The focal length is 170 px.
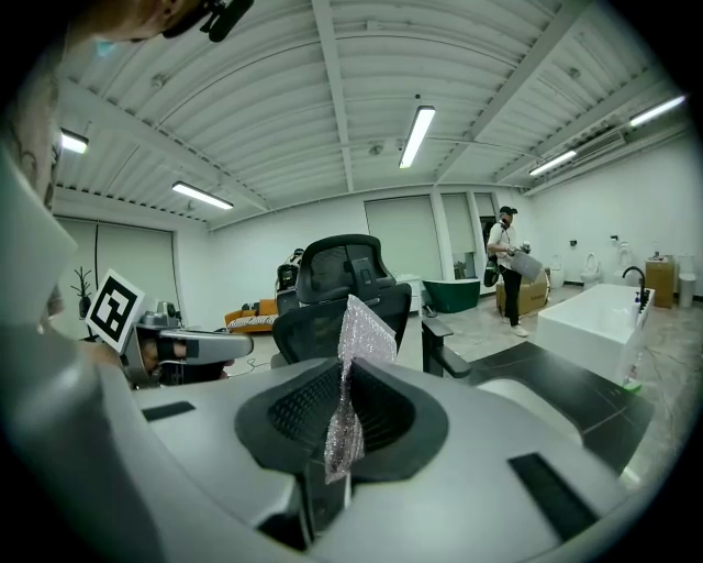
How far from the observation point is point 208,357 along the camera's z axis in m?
0.127

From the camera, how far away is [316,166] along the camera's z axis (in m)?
2.539

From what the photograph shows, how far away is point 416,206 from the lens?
3.541 metres

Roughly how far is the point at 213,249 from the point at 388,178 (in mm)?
4686

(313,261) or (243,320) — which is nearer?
(313,261)

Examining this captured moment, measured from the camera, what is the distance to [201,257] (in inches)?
130.27

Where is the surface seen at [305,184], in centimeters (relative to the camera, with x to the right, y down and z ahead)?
(-88.1, -189.7, 306.3)

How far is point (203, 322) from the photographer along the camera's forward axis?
130.49 inches

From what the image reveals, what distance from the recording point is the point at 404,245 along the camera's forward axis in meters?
3.612

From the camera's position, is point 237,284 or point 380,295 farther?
point 237,284

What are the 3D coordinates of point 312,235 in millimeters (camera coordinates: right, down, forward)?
(-822, -933, 3602)

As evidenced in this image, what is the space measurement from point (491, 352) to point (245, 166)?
4120 millimetres

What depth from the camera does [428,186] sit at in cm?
342.2

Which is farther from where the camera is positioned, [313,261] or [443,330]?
[313,261]

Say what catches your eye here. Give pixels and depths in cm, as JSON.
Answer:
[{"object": "glittery strip", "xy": [359, 331], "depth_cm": 12.6}]

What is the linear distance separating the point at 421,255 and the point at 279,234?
10.835ft

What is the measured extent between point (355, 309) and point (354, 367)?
4.4cm

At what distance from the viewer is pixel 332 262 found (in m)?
0.494
